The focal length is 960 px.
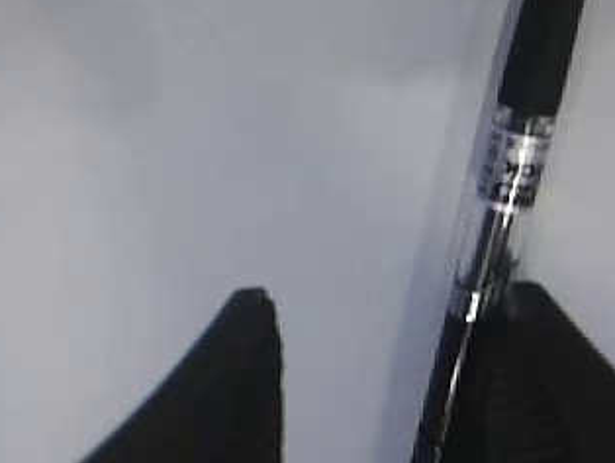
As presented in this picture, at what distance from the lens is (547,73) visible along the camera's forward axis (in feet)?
0.558

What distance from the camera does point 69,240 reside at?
0.674 feet

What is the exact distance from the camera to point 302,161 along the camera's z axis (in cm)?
19.2

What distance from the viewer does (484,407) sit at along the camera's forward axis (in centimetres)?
19.8

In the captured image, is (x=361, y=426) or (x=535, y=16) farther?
(x=361, y=426)

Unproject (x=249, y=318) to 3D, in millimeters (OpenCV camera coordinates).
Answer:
(-6, 9, 109)

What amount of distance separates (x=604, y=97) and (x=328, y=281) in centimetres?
6.7

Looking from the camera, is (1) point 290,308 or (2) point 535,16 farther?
(1) point 290,308

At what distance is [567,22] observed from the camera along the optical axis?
0.167m

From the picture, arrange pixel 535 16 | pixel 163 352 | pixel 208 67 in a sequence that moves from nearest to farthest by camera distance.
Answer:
pixel 535 16 → pixel 208 67 → pixel 163 352

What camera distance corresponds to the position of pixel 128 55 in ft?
0.620

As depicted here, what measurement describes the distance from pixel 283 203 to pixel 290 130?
1.5 centimetres

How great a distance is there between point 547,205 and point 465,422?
4.7 centimetres

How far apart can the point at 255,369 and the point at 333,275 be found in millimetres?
101

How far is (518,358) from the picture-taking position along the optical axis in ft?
0.323

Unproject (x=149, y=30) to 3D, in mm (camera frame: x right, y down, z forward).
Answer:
(-31, -39, 186)

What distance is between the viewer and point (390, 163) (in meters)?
0.190

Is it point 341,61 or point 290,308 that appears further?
point 290,308

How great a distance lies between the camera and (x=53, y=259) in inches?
8.17

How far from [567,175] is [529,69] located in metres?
0.026

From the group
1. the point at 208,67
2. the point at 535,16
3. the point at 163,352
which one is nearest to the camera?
the point at 535,16

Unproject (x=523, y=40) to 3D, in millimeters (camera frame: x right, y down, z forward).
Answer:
(39, -34, 169)

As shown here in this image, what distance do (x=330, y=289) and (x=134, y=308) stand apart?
4.2cm
